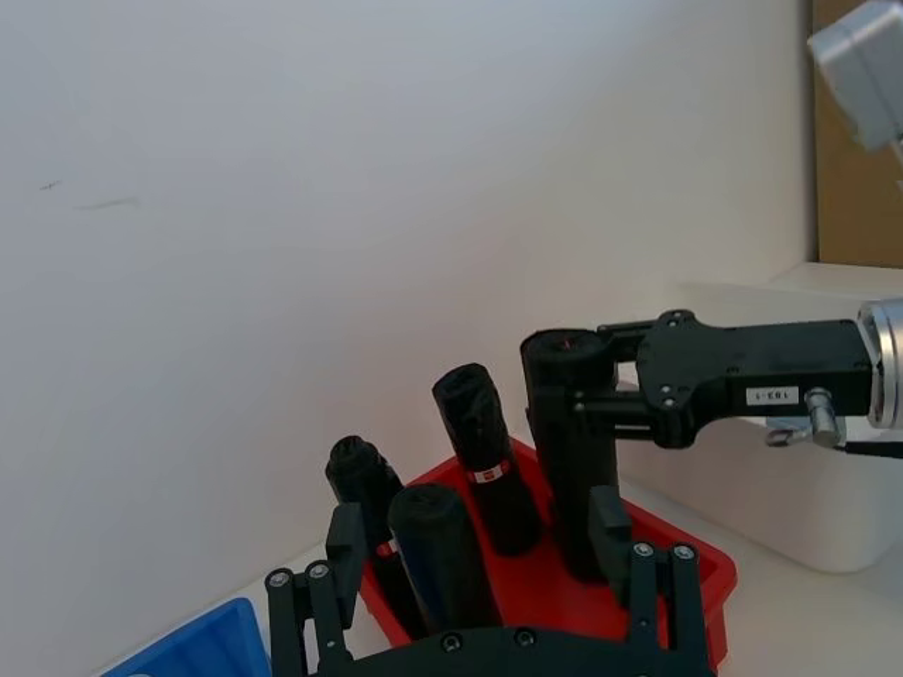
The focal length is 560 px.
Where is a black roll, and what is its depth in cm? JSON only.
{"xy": [431, 522], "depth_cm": 26.6}
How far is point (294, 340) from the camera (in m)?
0.491
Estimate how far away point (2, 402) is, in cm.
39.6
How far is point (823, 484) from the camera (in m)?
0.321
